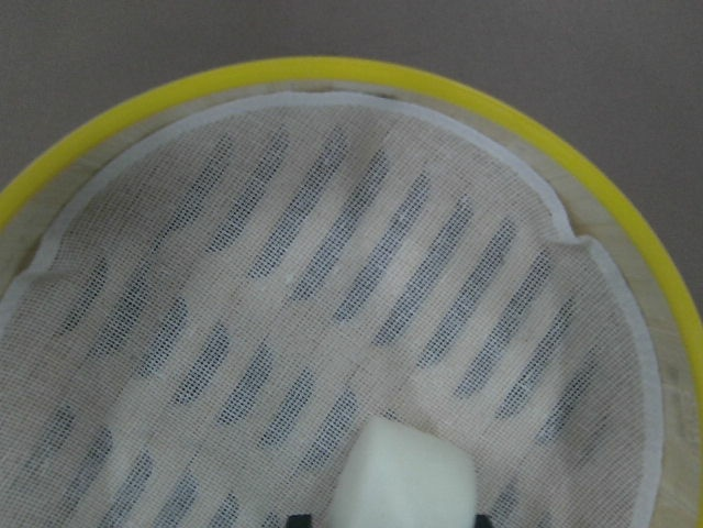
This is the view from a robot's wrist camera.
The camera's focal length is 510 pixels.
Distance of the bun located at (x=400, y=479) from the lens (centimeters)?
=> 14.4 centimeters
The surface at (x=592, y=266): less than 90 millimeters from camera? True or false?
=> False
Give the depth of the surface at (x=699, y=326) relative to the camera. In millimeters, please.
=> 133 millimeters
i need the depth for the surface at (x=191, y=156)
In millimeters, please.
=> 156 millimeters
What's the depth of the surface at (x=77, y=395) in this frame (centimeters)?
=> 16.5 centimeters
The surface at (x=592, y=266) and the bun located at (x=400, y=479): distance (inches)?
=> 3.4 inches
